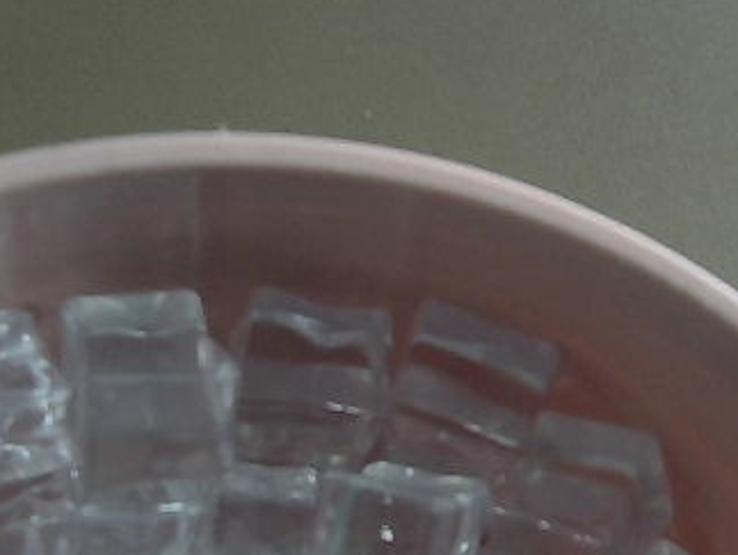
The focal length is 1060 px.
Let me know the depth of the surface at (202, 62). Answer in a sentence.
It's roughly 8.3 inches from the lens.
Say how far the surface at (353, 368) is from the surface at (202, 62). Answer in a sentence.
It comes to 3.1 inches.
Let me know the depth of the surface at (261, 528). Tell me briefly.
Estimated at 6.2 inches.
Give me the range from the camera to the surface at (353, 368). Answer in a sentence.
The depth is 6.4 inches.
